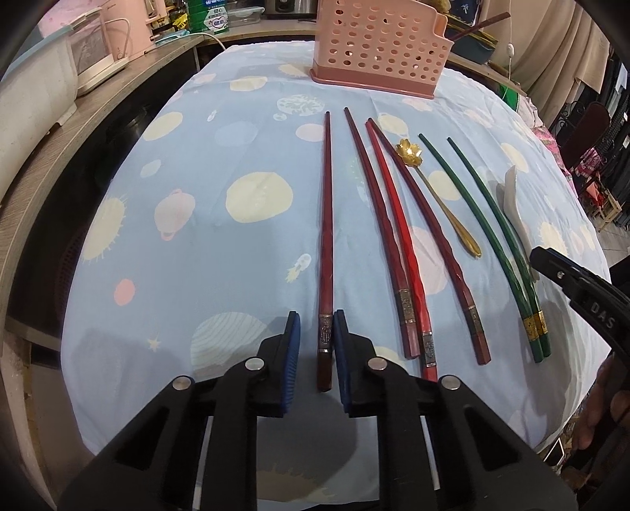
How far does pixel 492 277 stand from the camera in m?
0.145

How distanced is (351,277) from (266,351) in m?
0.071

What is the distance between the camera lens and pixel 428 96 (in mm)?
274

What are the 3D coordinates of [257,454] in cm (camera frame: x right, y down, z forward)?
(-3.0, 10.2, 9.0)

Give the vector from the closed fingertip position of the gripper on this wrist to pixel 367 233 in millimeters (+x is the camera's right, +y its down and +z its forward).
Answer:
(34, -49, 24)

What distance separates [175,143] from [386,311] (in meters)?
0.235

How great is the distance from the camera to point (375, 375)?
69mm

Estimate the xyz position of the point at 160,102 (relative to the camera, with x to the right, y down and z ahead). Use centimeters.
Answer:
(-41.7, -41.0, 45.4)

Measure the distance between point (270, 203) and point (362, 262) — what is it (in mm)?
73

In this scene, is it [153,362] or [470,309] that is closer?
[153,362]

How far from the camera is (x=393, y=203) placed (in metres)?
0.166

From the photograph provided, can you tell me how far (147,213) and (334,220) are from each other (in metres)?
0.142

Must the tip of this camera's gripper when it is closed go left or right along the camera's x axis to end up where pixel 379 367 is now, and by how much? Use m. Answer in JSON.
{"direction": "right", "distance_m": 0.021}

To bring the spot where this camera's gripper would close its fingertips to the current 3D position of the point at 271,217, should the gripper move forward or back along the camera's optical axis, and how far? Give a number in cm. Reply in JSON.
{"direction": "forward", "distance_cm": 2.4}

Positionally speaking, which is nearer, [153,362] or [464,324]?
[153,362]

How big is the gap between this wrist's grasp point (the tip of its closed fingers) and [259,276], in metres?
0.039

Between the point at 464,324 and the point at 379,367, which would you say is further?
the point at 464,324

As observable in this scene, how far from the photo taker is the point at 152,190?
0.163 m

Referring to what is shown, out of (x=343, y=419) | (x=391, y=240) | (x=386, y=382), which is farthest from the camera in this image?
(x=391, y=240)

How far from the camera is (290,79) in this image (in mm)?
255

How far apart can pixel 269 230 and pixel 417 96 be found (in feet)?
0.998

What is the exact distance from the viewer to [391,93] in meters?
0.260

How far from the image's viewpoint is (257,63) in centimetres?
28.9

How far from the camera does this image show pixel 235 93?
0.233 m

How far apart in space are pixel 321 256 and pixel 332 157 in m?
0.092

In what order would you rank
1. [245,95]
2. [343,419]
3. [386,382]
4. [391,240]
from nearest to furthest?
1. [386,382]
2. [343,419]
3. [391,240]
4. [245,95]

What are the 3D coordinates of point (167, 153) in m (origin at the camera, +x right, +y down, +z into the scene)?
(-0.142, -0.097, 0.184)
